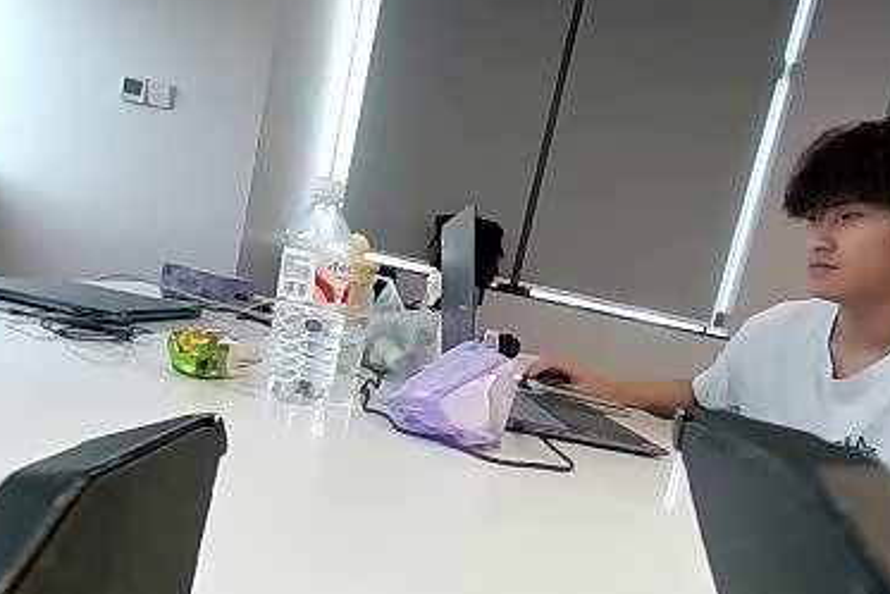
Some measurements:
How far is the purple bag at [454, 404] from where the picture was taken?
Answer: approx. 66 centimeters
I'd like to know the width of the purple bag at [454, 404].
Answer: approx. 10 centimeters
